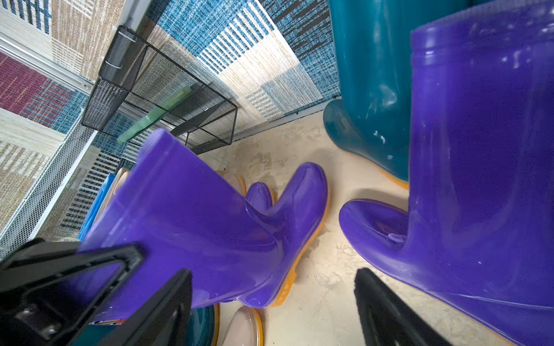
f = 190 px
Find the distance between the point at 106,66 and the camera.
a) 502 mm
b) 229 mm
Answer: a
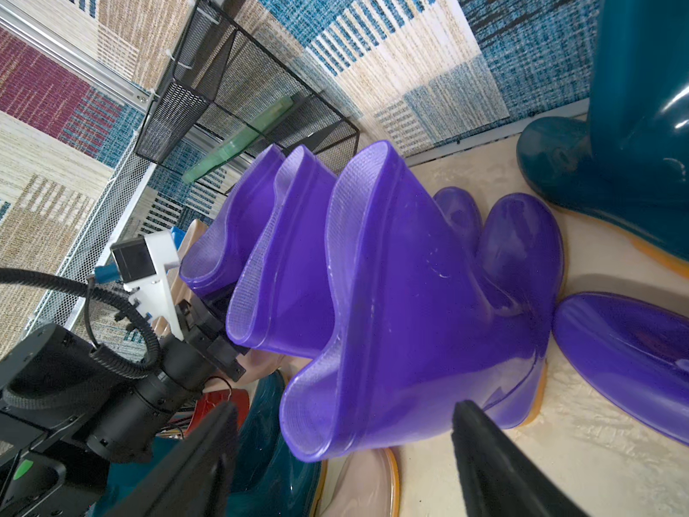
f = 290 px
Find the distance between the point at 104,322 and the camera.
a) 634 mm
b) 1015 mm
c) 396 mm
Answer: a
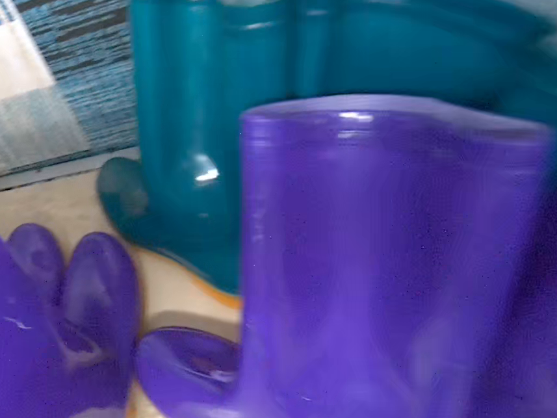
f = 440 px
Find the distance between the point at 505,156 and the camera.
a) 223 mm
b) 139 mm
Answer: a
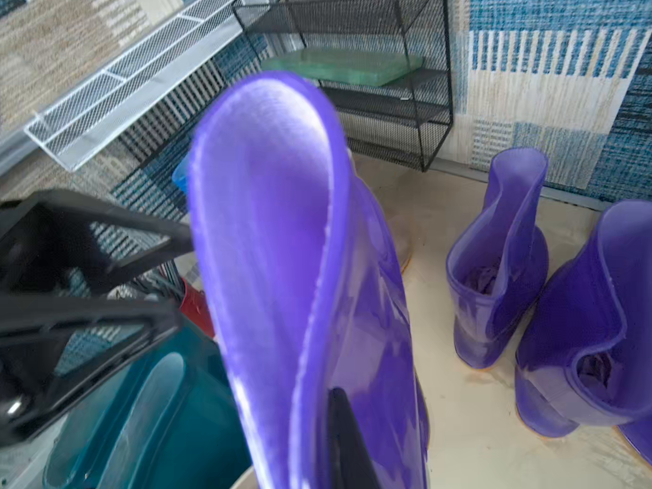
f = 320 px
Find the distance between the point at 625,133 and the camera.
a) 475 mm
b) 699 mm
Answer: a
